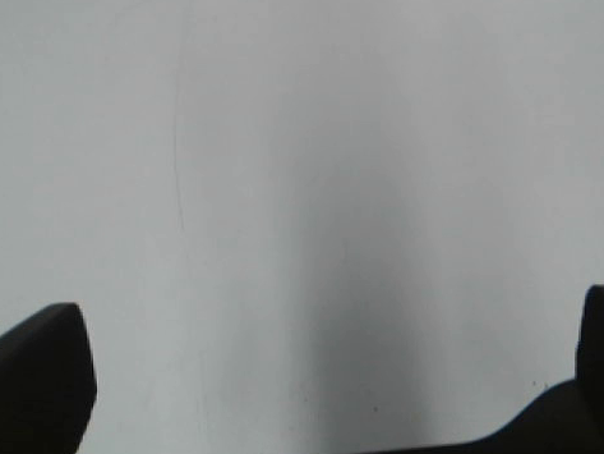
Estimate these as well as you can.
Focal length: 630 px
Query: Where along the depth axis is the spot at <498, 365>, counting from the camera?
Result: The scene depth at the spot at <498, 365> is 0.304 m.
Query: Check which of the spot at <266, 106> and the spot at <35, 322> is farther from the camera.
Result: Depth comparison of the spot at <266, 106> and the spot at <35, 322>: the farther is the spot at <266, 106>.
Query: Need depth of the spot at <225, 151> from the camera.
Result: The spot at <225, 151> sits 0.322 m from the camera.
